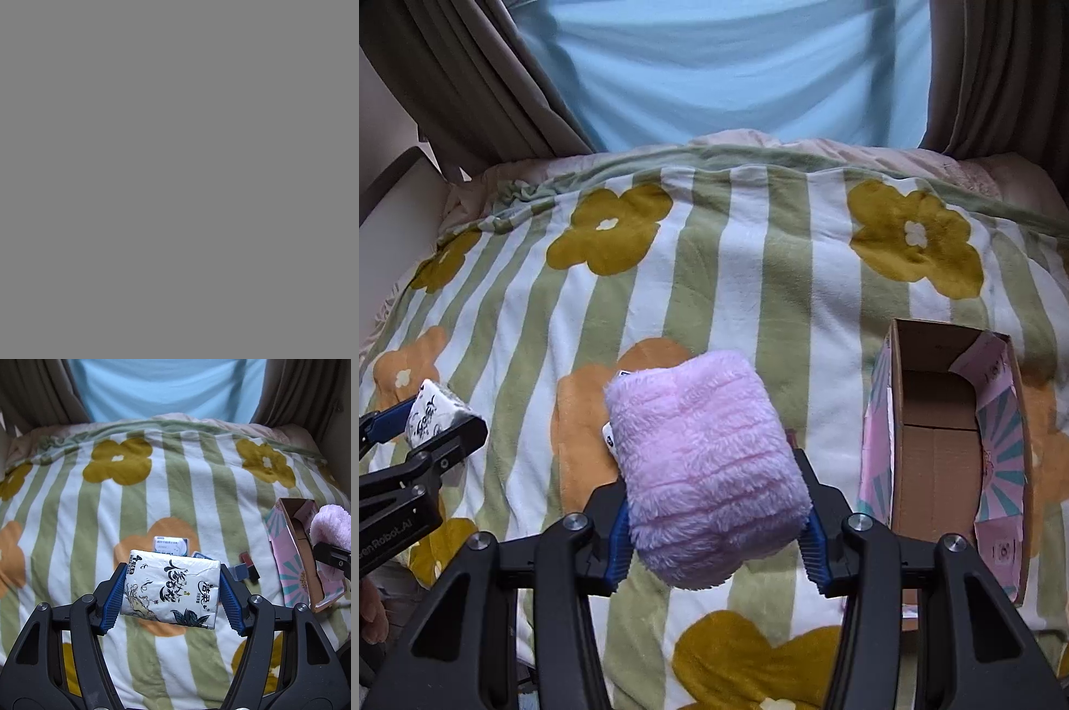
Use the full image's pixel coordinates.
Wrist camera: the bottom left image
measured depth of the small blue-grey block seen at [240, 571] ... 0.354 m
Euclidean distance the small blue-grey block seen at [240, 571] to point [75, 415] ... 1.057 m
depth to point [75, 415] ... 0.603 m
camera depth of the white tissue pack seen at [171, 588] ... 0.098 m
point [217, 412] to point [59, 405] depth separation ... 0.285 m
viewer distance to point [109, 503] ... 0.438 m
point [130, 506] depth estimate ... 0.443 m
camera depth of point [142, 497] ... 0.456 m
